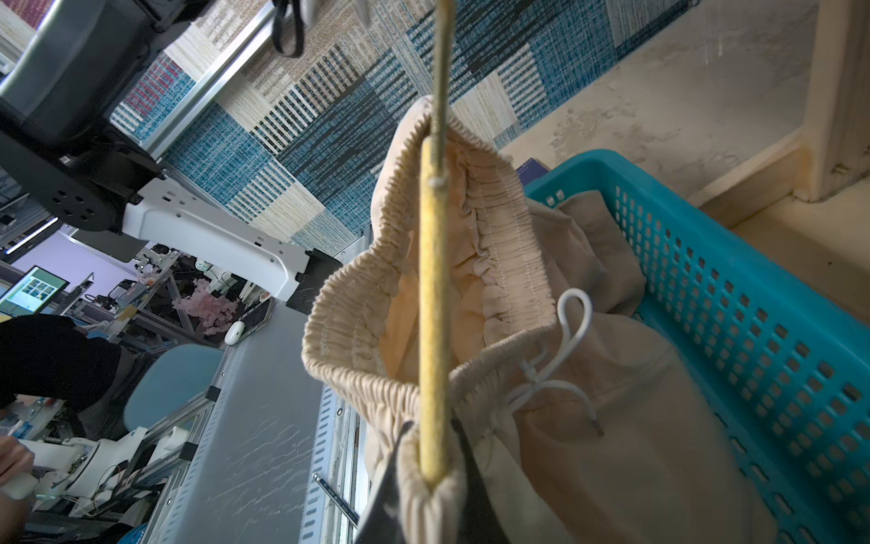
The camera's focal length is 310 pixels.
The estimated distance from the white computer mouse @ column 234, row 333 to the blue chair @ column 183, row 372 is 702 mm.
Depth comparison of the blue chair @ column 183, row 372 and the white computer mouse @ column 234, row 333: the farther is the blue chair.
